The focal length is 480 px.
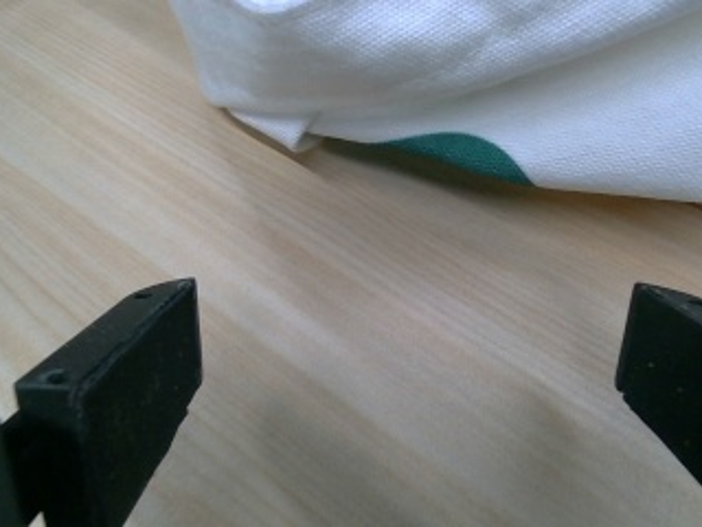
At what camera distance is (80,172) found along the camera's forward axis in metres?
0.15

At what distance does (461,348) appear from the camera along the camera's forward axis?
4.64 inches

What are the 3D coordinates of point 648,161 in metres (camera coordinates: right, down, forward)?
(0.066, -0.023, 0.104)

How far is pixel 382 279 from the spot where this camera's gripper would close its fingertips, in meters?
0.02

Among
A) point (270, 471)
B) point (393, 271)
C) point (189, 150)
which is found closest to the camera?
point (270, 471)

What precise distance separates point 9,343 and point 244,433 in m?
0.07

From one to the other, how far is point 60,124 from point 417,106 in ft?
0.40

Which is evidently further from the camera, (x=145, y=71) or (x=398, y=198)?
(x=145, y=71)

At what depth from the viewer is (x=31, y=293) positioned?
0.13 m

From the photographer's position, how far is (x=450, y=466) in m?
0.10

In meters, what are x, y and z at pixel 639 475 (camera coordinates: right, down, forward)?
(0.064, 0.047, 0.103)

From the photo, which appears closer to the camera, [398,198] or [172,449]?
[172,449]

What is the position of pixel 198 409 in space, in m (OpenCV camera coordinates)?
(-0.036, 0.034, 0.113)

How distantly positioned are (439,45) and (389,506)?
0.318 ft

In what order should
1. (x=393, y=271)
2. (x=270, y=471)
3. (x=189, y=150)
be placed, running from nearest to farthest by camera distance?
(x=270, y=471)
(x=393, y=271)
(x=189, y=150)

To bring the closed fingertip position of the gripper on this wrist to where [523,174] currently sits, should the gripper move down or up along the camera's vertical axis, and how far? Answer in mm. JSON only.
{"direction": "up", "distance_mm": 28}

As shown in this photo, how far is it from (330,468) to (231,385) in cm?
3.1

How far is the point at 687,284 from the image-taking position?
12.5cm

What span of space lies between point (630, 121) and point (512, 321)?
0.175ft

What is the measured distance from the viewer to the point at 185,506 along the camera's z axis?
0.337 feet

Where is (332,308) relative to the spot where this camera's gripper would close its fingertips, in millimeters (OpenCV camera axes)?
(-16, 5, 12)

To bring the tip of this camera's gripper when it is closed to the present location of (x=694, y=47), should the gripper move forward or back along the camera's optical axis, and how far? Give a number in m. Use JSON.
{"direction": "back", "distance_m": 0.017}

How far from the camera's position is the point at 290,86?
0.11 meters

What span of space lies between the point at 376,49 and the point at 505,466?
0.307 feet

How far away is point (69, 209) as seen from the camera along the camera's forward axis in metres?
0.14

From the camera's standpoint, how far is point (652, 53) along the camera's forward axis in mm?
97

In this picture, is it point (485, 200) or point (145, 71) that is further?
point (145, 71)
